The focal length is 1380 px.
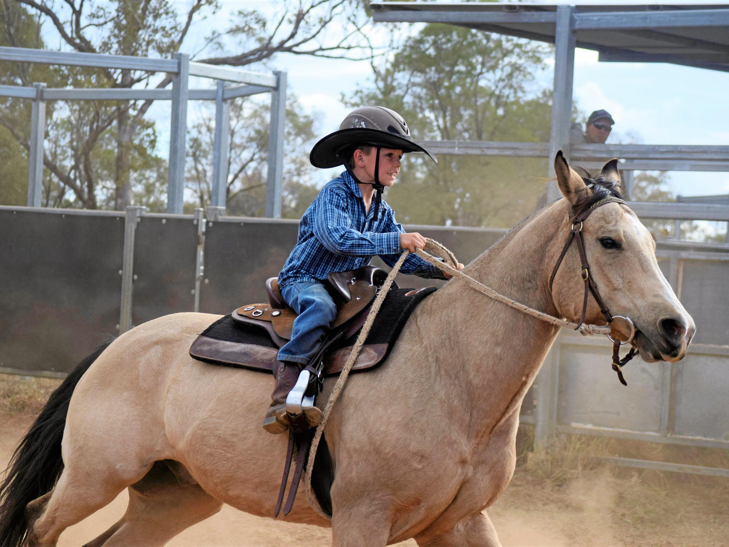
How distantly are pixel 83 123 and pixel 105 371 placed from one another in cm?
3318

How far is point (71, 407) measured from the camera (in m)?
7.25

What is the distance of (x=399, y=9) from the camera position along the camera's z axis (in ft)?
43.4

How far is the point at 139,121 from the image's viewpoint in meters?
37.7

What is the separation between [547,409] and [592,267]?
26.3 feet

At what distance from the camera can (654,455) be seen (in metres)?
13.2

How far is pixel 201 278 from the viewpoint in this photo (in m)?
14.7

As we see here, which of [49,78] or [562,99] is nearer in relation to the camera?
[562,99]

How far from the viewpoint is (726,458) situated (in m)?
13.5

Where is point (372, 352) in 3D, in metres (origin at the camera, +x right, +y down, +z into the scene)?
(0.03, 0.34, 5.85)

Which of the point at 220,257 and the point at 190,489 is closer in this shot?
the point at 190,489

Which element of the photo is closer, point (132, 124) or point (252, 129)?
point (132, 124)

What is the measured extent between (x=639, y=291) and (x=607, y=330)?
23cm

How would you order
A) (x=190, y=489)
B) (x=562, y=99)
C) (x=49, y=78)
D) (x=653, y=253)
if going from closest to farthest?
(x=653, y=253) → (x=190, y=489) → (x=562, y=99) → (x=49, y=78)

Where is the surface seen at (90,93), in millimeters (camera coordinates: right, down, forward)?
(-4456, -2929, 22396)

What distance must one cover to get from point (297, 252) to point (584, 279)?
1.91 metres

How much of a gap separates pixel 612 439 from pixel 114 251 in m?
5.77

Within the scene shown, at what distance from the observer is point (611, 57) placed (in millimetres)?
15418

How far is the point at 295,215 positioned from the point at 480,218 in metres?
12.5

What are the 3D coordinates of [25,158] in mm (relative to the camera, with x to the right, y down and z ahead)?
(-9430, -3188, 38325)

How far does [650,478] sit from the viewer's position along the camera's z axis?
1265cm

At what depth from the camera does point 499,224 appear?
58.1m

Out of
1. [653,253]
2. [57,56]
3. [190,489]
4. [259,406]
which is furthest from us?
[57,56]
